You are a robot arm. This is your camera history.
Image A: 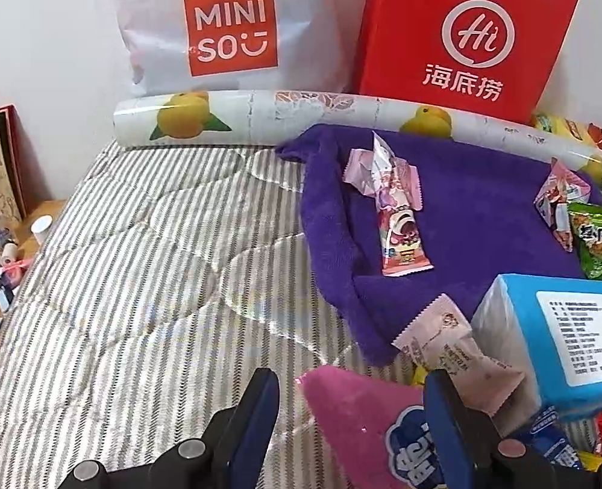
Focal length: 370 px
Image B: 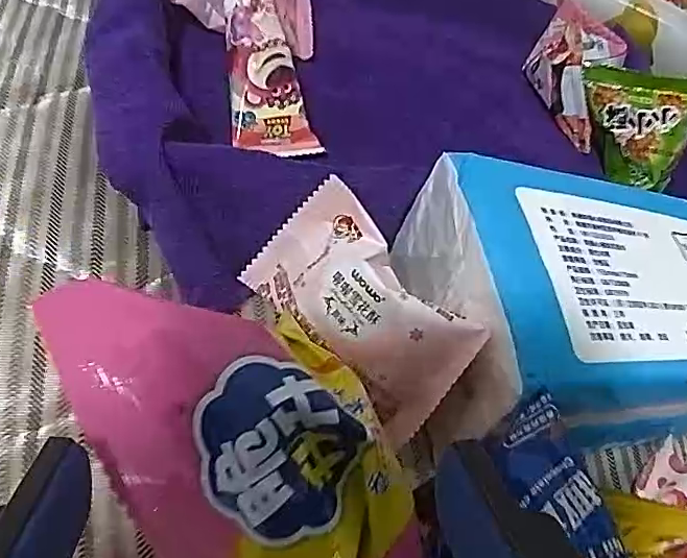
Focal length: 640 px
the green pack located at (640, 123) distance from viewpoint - 31 cm
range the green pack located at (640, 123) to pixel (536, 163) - 7 cm
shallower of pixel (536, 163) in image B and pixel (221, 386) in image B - pixel (221, 386) in image B
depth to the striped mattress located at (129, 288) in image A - 25 cm
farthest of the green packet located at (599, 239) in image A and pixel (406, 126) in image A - pixel (406, 126) in image A
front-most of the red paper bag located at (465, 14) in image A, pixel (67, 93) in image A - the red paper bag located at (465, 14) in image A
